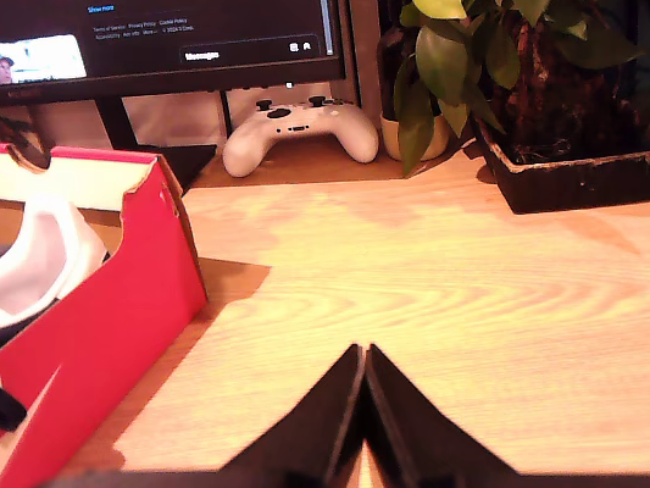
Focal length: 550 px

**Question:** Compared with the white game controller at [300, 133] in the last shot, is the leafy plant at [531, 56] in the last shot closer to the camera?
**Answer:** Yes.

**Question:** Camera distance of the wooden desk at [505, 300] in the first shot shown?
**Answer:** 34.9 cm.

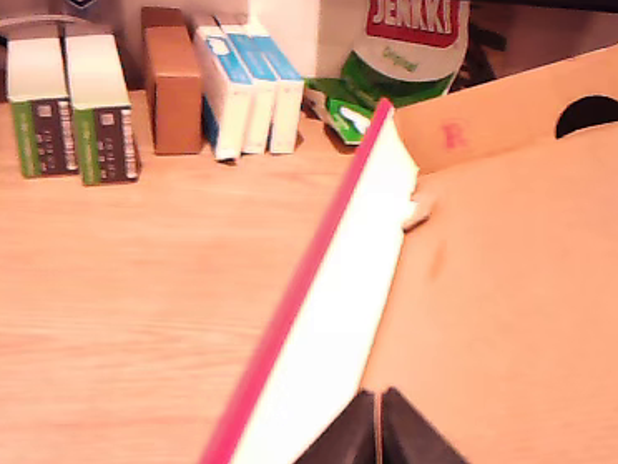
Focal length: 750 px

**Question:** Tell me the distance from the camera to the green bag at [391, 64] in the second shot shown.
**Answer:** 57.8 cm.

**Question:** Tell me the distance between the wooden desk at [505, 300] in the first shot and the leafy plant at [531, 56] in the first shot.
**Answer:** 21.4 cm.

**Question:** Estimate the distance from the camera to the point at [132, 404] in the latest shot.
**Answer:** 30.7 cm.

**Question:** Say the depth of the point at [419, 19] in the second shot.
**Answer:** 55.6 cm.

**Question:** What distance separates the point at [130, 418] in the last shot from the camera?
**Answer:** 30.0 cm.

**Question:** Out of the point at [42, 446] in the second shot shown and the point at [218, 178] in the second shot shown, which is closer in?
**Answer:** The point at [42, 446] in the second shot shown.

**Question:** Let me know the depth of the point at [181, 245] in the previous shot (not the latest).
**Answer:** 35.5 cm.

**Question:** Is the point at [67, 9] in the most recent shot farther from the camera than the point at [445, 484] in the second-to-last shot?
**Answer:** Yes.

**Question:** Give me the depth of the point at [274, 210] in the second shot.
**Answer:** 45.0 cm.

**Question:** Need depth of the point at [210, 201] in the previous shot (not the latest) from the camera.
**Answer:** 53.5 cm.

